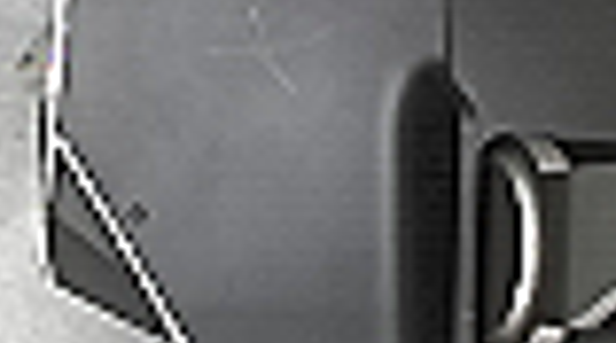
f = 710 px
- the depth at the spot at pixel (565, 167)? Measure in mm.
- Approximately 356 millimeters
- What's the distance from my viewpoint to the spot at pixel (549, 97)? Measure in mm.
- Approximately 487 millimeters
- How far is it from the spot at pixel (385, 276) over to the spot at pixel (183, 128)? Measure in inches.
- Approximately 6 inches
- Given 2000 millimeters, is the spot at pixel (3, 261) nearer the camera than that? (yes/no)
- Yes
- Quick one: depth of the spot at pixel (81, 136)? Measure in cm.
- Approximately 40 centimeters
